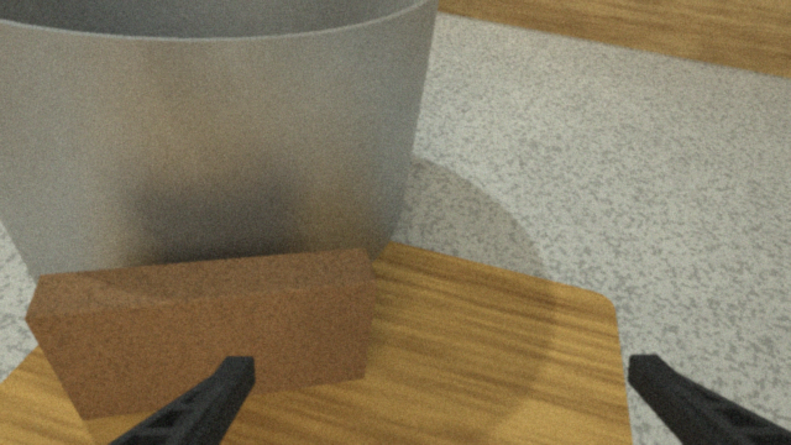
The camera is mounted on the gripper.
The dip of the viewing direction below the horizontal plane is 40°.
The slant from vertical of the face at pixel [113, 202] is 1°.
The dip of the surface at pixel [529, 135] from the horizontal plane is 0°.
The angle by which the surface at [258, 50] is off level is 90°.
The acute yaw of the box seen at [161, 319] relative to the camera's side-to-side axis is 14°.
